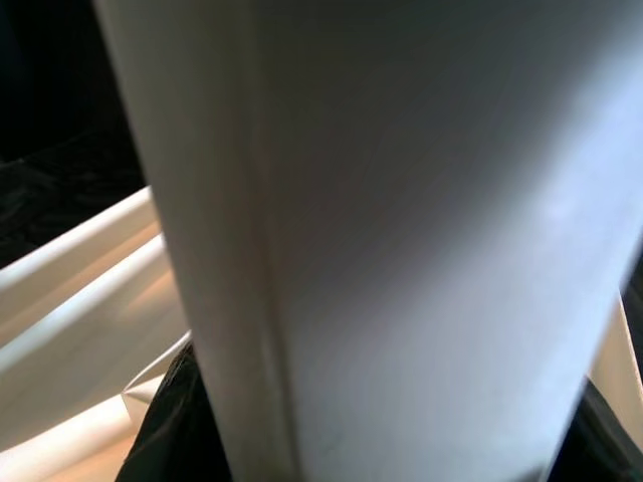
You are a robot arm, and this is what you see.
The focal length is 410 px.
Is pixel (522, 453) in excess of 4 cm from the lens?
Yes.

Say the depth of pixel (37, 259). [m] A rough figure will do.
Approximately 0.21 m.

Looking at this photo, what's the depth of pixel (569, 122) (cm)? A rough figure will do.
Somewhere near 5 cm.

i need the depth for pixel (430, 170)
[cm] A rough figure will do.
Its depth is about 5 cm.

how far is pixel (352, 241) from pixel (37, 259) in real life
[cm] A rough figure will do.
I get 22 cm.

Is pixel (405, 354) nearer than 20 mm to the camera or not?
No.

